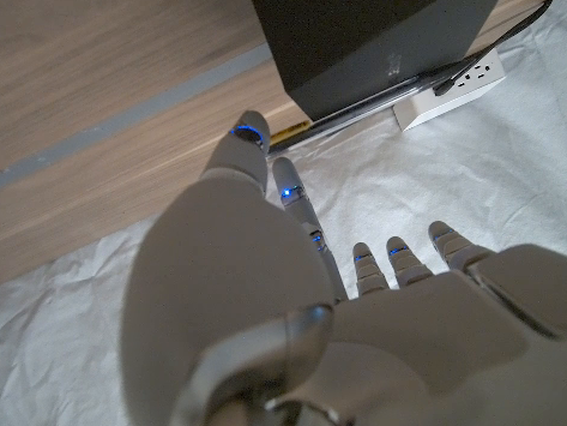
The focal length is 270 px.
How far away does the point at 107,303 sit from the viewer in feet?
1.618

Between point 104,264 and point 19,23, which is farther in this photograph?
point 104,264

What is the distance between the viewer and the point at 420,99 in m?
0.378

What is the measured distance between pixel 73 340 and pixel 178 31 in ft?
1.798

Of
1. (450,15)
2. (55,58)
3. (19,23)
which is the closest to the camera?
(450,15)

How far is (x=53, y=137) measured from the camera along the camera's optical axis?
0.203m

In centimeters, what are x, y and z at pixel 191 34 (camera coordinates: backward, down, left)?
(-16.3, -9.4, 5.2)

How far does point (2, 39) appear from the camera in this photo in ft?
0.426

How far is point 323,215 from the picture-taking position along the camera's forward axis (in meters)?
0.438

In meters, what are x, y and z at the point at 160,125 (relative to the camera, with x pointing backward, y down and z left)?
(-0.239, -0.068, 0.104)

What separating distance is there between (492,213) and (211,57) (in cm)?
45.3

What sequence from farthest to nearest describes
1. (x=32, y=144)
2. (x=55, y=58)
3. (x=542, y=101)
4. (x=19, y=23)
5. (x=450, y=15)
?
(x=542, y=101) → (x=32, y=144) → (x=55, y=58) → (x=19, y=23) → (x=450, y=15)

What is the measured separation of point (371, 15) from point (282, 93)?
18.2 cm

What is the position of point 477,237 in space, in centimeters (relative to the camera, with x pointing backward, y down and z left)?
(-40.4, 3.6, -31.4)

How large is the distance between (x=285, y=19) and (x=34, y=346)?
0.655 meters

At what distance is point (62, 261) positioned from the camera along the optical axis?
508 millimetres

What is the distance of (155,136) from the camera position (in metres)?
0.252

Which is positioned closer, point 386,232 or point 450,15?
point 450,15

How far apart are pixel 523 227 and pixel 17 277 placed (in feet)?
2.859

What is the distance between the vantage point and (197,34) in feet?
0.540

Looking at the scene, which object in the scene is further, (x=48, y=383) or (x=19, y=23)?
(x=48, y=383)

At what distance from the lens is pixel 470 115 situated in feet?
1.405

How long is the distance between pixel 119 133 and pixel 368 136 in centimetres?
35.6
